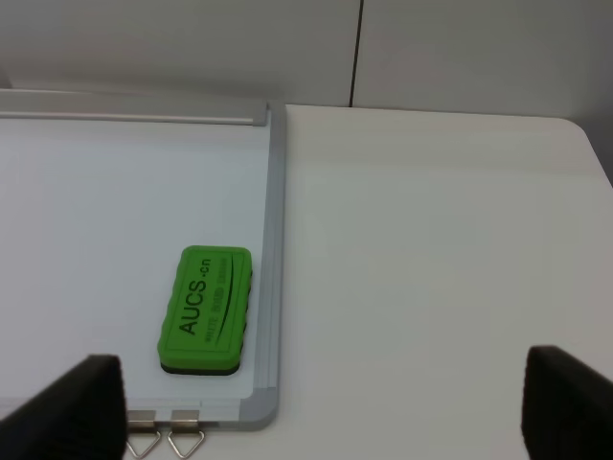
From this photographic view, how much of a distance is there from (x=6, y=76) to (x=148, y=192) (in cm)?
26.8

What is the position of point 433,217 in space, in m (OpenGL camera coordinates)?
(0.112, 0.012, -0.527)

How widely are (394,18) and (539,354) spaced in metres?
0.535

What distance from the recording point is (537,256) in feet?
1.646

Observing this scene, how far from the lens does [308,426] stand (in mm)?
384

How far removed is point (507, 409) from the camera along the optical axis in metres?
0.401

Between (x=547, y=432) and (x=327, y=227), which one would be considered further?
(x=327, y=227)

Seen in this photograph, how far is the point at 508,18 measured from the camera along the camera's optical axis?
0.585m

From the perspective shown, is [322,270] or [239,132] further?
[239,132]

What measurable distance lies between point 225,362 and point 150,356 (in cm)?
6.0

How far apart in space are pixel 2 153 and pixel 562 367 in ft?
1.831

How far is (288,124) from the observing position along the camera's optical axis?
1.994 ft

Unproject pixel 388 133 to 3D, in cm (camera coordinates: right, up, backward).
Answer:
(8.3, 10.1, -60.9)

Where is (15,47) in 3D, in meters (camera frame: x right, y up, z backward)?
(-0.311, 0.194, -0.625)

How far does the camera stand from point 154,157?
555 mm

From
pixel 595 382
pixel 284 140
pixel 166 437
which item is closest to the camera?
pixel 595 382

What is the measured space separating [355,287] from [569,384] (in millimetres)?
367

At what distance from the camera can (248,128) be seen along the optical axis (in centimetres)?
59.7

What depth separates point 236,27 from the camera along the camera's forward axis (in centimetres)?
60.4

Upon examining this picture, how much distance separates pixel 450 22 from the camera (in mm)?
590

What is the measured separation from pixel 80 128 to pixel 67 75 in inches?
4.19

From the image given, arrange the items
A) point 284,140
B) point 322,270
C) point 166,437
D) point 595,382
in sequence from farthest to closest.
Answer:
point 284,140 → point 322,270 → point 166,437 → point 595,382

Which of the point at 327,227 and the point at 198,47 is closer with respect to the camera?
the point at 327,227
